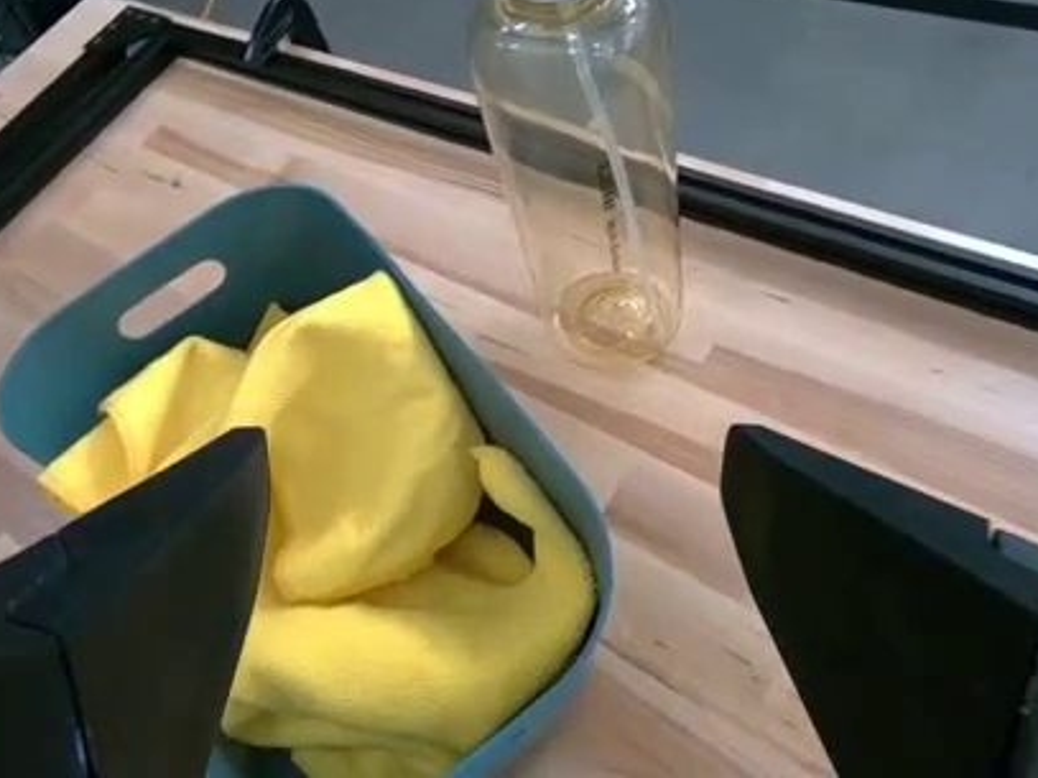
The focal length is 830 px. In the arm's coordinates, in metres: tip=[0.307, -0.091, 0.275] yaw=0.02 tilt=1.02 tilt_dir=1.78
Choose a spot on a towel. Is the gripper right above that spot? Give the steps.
Towel: at (427, 582)
Spot straight below the gripper: (664, 771)
Gap right in the image: about -0.089 m
Gap up in the image: about 0.072 m
Image right, in the arm's axes = (cos(yaw), sin(yaw)) = (cos(0.02), sin(0.02)) = (1.000, 0.020)
Image up, in the arm's axes = (-sin(yaw), cos(yaw)) = (-0.020, 1.000)
Move = gap right * image right + gap up * image up = -0.089 * (1.000, 0.020) + 0.072 * (-0.020, 1.000) = (-0.090, 0.070) m
Target = tip + move = (0.307, -0.091) + (-0.090, 0.070) = (0.217, -0.021) m
Distance to move = sqrt((-0.090)^2 + 0.070^2) = 0.114 m
Lined up (within 0.02 m)? 0.114 >= 0.02, so no
